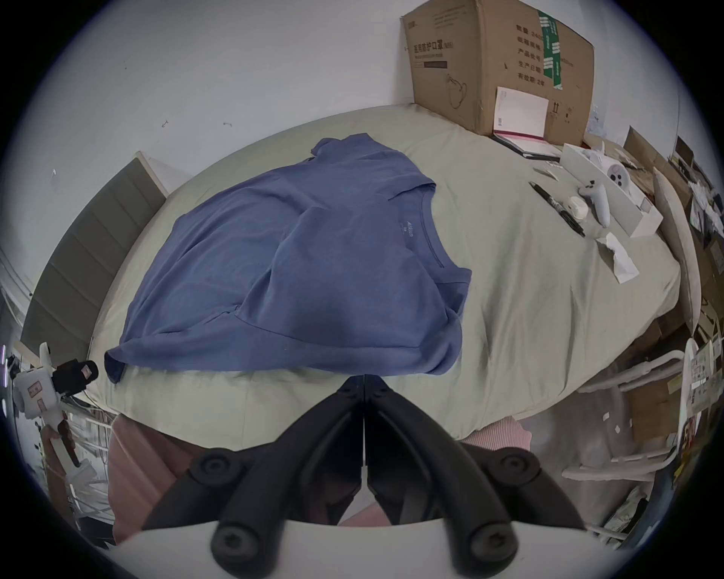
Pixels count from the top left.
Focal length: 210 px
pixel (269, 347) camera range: 18.9cm
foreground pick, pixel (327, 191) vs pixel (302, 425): pixel (302, 425)
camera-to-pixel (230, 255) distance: 28.8cm
